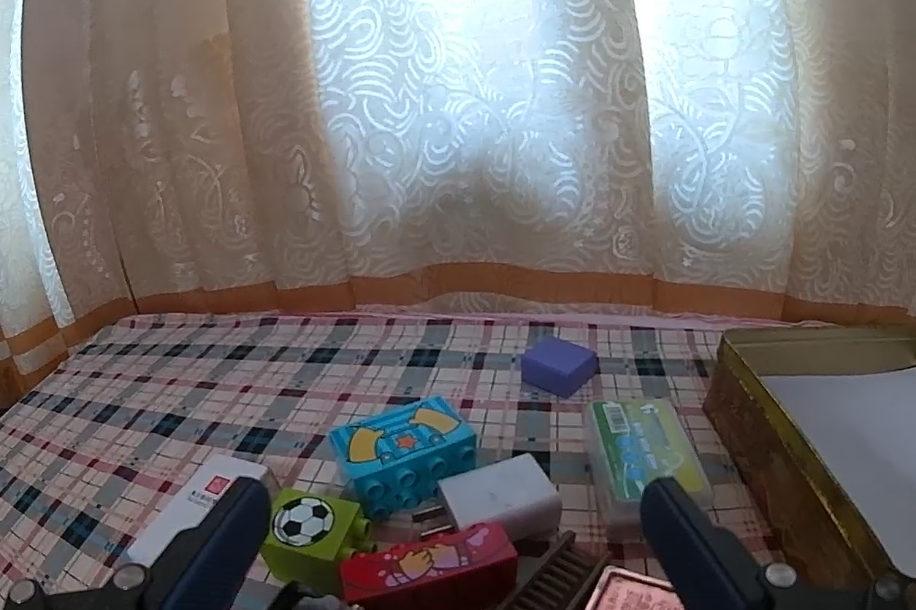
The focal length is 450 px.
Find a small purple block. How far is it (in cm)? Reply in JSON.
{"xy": [558, 366], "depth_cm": 28.1}
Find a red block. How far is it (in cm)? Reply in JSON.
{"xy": [440, 577], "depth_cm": 14.1}
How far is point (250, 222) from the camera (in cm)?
38.7
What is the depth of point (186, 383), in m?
0.321
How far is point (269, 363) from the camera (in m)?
0.341
